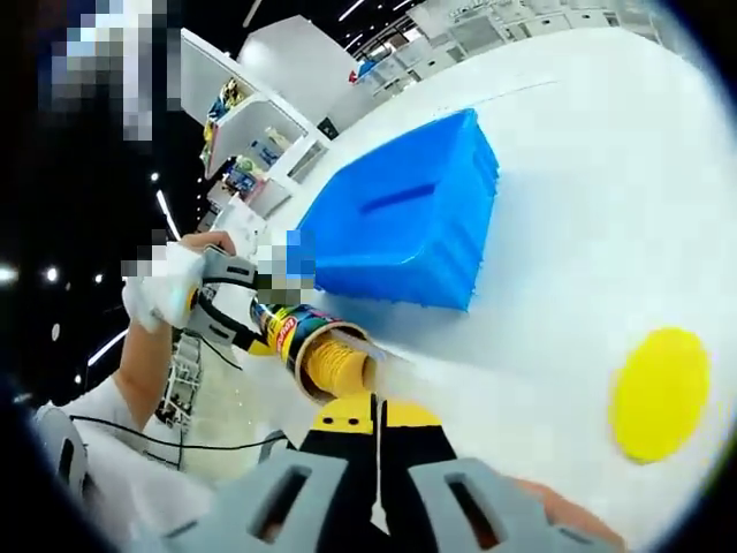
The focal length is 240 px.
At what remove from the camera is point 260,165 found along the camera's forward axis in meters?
1.259

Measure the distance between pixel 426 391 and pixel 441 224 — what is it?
0.362ft

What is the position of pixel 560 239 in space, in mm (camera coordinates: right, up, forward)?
(127, 28, 137)

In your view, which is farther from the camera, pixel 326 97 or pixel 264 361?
pixel 326 97

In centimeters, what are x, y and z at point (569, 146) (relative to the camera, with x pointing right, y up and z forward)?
(18.6, 13.0, 15.9)

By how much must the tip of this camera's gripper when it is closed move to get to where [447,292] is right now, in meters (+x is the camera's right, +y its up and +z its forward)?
(0.030, 0.046, 0.019)

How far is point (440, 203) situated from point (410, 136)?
14.4 centimetres

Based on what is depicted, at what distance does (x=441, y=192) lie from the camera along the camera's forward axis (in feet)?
0.423

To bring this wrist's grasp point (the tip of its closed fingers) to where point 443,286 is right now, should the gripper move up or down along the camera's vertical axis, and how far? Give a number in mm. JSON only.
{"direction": "up", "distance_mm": 50}

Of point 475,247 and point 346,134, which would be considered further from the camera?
point 346,134

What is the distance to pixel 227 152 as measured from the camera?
1135 mm

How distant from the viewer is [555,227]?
0.143 metres

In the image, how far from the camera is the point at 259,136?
108.2 cm

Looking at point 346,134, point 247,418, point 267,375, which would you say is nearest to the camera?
point 267,375

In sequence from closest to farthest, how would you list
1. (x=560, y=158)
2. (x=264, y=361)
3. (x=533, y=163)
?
1. (x=560, y=158)
2. (x=533, y=163)
3. (x=264, y=361)

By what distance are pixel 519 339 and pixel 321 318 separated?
141 mm

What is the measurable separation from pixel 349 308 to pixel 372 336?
5.8 centimetres

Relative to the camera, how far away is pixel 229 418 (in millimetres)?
2192

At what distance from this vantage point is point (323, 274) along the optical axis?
0.221m

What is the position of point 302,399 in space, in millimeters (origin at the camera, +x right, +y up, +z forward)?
(-88, -135, 235)

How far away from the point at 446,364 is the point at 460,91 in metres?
0.576

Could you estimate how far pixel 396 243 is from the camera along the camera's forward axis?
0.260 m

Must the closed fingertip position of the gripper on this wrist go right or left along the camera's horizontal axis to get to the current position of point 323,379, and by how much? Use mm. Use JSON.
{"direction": "left", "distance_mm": 48}

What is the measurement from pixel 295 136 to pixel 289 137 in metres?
0.039

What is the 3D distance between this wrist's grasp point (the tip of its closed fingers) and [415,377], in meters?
0.042

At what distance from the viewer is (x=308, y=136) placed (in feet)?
3.436

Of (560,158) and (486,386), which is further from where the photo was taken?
(560,158)
